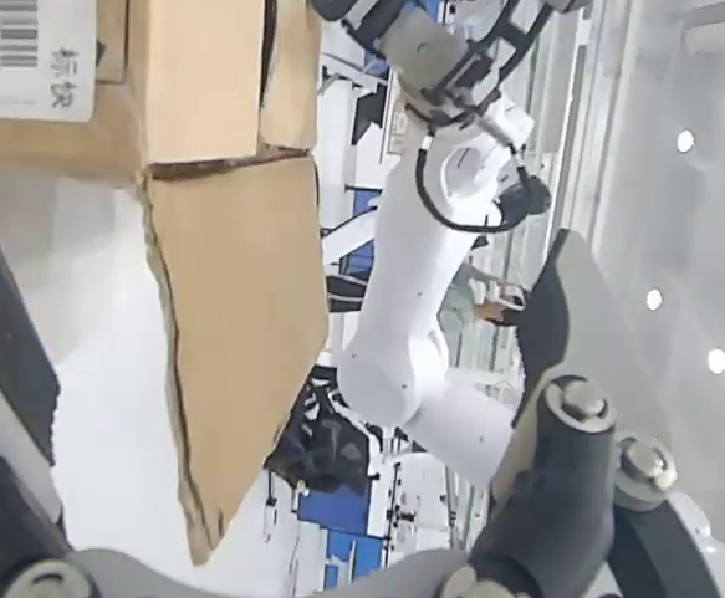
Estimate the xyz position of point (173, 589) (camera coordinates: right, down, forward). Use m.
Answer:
(-0.020, 0.031, 0.064)

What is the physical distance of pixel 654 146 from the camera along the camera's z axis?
21.158 feet

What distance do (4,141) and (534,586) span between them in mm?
163

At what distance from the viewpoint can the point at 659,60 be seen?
20.076 ft

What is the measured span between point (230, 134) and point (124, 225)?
348 millimetres

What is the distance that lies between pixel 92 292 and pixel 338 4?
12.04 inches

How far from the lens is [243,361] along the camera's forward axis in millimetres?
235

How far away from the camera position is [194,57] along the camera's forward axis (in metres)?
0.170

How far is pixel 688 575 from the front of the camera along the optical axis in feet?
0.279

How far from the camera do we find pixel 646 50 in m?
6.103

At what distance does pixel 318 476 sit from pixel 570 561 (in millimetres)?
3064

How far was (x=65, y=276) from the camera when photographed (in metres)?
0.431

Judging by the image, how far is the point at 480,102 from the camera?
1.303ft

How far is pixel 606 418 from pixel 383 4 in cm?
35.0

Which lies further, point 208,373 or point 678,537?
point 208,373

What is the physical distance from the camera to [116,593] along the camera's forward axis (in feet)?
0.207

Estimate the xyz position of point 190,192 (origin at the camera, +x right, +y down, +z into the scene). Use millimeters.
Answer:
(-57, -35, 191)

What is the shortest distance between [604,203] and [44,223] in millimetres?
6962

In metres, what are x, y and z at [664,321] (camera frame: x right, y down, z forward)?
(3.026, 0.206, 6.527)
